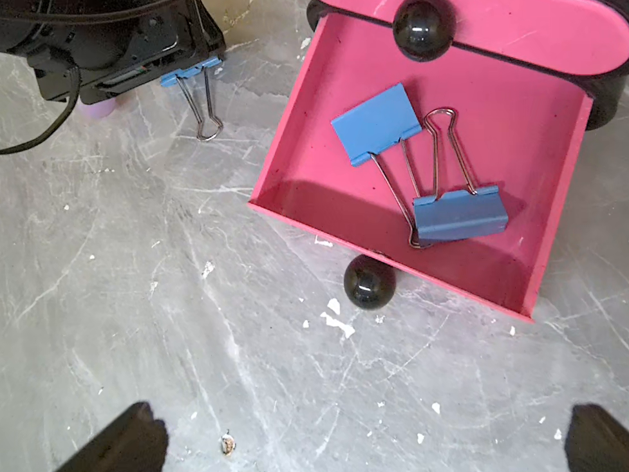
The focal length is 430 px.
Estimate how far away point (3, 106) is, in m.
0.398
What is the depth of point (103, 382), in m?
0.300
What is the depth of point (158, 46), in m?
0.265
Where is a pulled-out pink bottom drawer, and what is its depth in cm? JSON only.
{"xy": [521, 108], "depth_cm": 27.4}
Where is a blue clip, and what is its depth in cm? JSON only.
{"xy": [380, 122], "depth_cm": 27.9}
